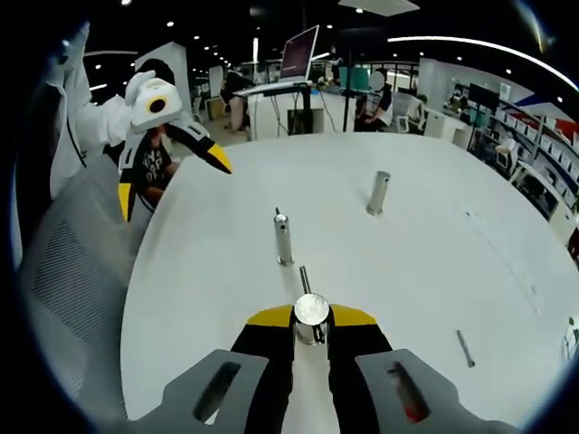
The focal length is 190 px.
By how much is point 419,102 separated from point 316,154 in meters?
3.188

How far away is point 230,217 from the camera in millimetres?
277

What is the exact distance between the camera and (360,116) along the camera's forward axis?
208.7 centimetres

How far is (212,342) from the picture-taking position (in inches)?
5.53

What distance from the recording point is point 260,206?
0.968 feet

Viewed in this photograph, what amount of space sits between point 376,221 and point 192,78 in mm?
5410

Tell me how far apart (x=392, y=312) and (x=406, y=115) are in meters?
2.859

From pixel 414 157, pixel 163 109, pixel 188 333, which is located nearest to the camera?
pixel 188 333

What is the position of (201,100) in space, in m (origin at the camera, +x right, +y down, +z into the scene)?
(-2.535, -3.055, 3.654)

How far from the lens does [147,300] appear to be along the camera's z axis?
0.162 m

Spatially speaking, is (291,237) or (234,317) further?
(291,237)

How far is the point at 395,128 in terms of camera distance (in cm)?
211.6

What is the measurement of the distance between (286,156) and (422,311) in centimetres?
41.5

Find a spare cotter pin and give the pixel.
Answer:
(462, 349)

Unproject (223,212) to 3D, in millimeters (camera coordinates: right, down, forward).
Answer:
(-125, -15, 288)

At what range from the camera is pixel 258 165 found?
41.3 cm

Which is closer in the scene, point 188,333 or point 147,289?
point 188,333

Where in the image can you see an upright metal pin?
(311, 310)

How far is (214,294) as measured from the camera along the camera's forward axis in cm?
18.1
